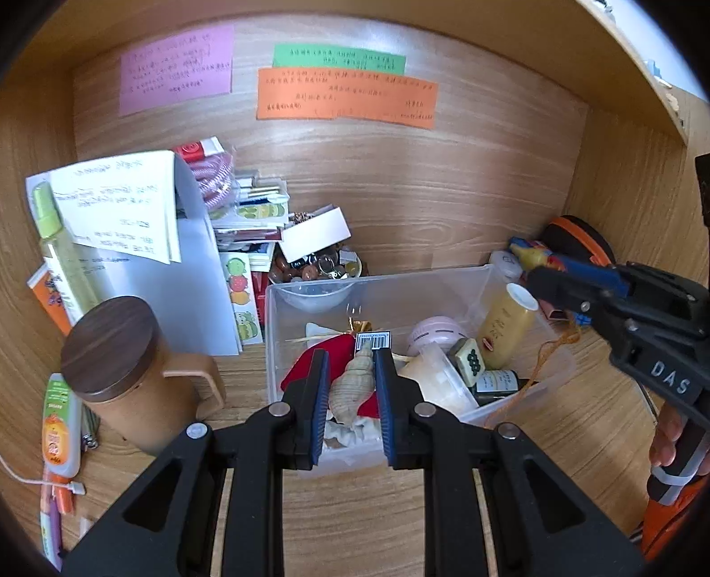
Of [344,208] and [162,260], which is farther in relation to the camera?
[344,208]

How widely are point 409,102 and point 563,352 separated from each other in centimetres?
31.7

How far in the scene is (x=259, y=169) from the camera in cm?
28.5

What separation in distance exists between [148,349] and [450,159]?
38.1 centimetres

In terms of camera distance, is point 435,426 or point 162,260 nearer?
point 435,426

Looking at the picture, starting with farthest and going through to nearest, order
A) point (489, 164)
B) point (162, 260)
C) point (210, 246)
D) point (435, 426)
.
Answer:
point (489, 164), point (210, 246), point (162, 260), point (435, 426)

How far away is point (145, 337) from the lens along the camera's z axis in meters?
0.131

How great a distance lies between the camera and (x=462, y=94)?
0.872ft

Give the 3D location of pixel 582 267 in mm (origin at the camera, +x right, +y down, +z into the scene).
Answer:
(131, -12, 118)

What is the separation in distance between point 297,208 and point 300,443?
0.299 metres

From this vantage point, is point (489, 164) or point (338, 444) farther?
point (489, 164)

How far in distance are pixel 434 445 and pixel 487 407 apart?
126 mm

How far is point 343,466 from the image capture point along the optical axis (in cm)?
17.4

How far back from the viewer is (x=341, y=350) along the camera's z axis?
8.12 inches

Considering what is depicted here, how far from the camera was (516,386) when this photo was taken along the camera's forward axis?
8.01 inches

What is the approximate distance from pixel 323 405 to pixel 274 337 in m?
0.125

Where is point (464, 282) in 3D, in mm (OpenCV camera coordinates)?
(127, -7, 303)

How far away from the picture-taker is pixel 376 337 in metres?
0.206

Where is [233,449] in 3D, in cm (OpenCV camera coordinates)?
(-3.5, 4.7, 6.4)

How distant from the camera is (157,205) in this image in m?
0.123

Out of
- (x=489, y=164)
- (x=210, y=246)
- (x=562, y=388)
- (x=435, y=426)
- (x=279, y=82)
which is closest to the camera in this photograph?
(x=435, y=426)

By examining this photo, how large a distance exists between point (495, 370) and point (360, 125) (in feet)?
0.992

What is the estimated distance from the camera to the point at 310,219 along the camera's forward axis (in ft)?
0.875
